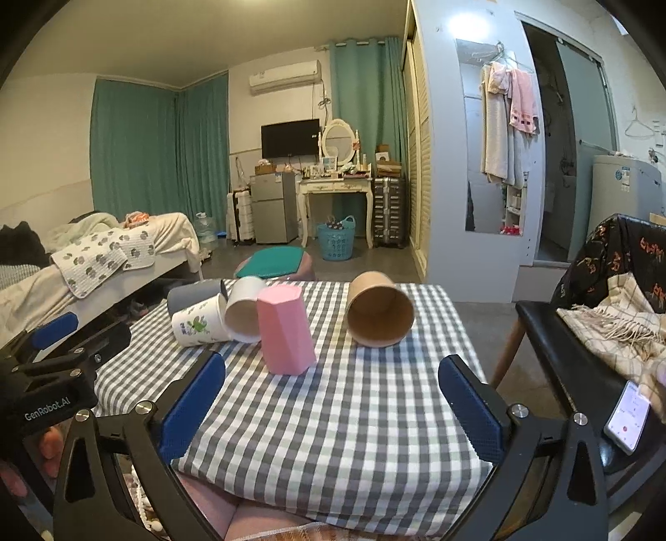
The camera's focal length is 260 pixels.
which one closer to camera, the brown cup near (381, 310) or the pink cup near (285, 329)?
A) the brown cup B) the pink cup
B
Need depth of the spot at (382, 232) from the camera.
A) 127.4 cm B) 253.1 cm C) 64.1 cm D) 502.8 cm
B
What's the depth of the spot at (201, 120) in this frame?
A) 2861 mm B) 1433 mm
A
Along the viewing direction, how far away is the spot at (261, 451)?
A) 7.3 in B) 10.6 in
A
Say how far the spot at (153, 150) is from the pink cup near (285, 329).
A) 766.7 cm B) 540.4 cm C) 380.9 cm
C
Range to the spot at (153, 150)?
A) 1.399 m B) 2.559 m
B
